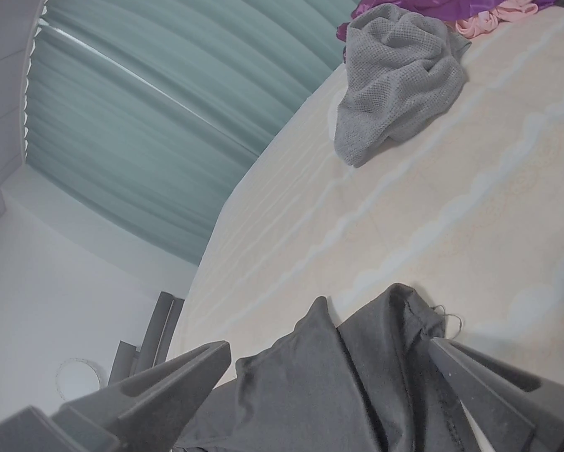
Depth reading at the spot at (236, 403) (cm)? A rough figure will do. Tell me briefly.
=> Close to 21 cm.
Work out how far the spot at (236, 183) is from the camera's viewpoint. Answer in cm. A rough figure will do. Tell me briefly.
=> Around 184 cm.
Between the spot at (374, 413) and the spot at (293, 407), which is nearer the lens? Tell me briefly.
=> It looks like the spot at (374, 413) is nearer.
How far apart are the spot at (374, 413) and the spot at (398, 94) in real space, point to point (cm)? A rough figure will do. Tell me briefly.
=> They're about 25 cm apart.
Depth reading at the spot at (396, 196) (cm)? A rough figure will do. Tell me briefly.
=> It's roughly 17 cm from the lens.
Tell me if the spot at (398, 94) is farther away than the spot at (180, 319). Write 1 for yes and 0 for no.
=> 0
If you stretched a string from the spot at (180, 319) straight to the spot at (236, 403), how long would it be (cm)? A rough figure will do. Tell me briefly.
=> They're about 79 cm apart.
